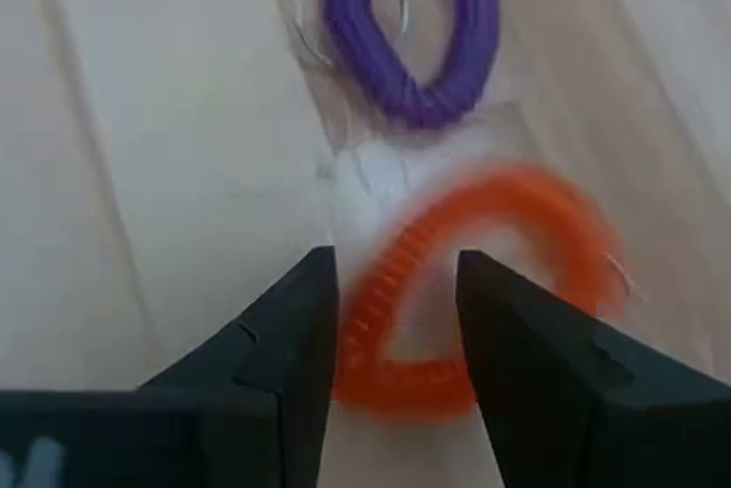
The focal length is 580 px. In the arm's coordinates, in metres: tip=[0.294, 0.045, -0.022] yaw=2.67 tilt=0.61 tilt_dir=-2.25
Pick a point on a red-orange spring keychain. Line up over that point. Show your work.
Red-orange spring keychain: at (381, 298)
Going straight down, the gripper lands at: (397, 269)
Error right in the image ≈ -0.005 m
Error up in the image ≈ -0.006 m
Image right, in the arm's axes = (cos(yaw), sin(yaw)) = (cos(2.67), sin(2.67)) = (-0.891, 0.454)
Image up, in the arm's axes = (-sin(yaw), cos(yaw)) = (-0.454, -0.891)
Move = error right * image right + error up * image up = -0.005 * (-0.891, 0.454) + (-0.006) * (-0.454, -0.891) = (0.007, 0.003) m
Goal = tip + move = (0.294, 0.045) + (0.007, 0.003) = (0.301, 0.048) m
Length of the move = sqrt(0.007^2 + 0.003^2) = 0.008 m
Already lined up (within 0.02 m)? 0.008 < 0.02, so yes
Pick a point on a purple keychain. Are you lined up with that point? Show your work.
Purple keychain: at (413, 8)
Going straight down, the gripper lands at: (397, 269)
Error right in the image ≈ 0.005 m
Error up in the image ≈ 0.056 m
Image right, in the arm's axes = (cos(yaw), sin(yaw)) = (cos(2.67), sin(2.67)) = (-0.891, 0.454)
Image up, in the arm's axes = (-sin(yaw), cos(yaw)) = (-0.454, -0.891)
Move = error right * image right + error up * image up = 0.005 * (-0.891, 0.454) + 0.056 * (-0.454, -0.891) = (-0.030, -0.048) m
Goal = tip + move = (0.294, 0.045) + (-0.030, -0.048) = (0.264, -0.003) m
Length of the move = sqrt((-0.030)^2 + (-0.048)^2) = 0.057 m
Lined up (within 0.02 m)? 0.057 >= 0.02, so no
